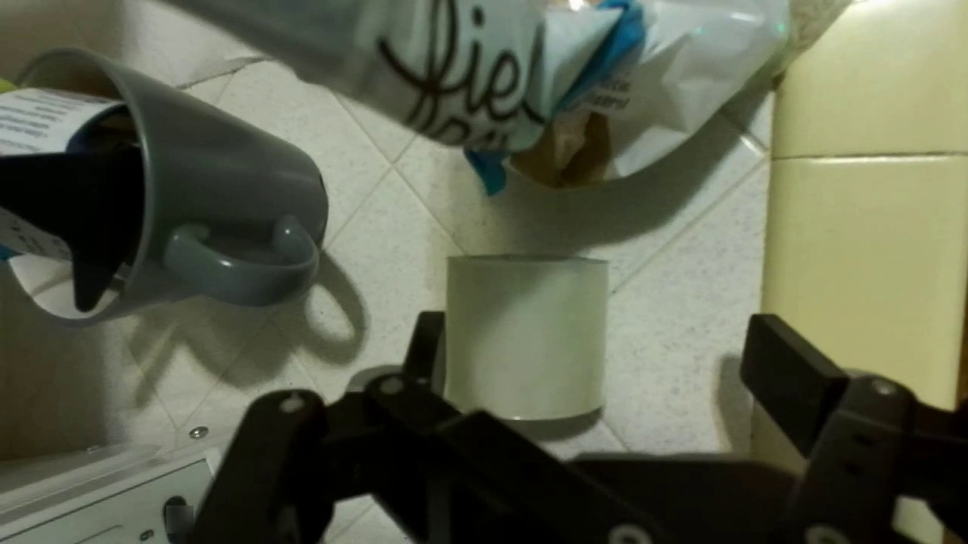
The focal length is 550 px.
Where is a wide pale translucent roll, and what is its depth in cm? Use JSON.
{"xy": [525, 301], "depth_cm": 18.3}
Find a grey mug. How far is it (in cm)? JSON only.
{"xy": [233, 182], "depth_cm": 21.4}
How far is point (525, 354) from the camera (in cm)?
18.6
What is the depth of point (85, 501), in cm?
19.5
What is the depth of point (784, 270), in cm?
18.6
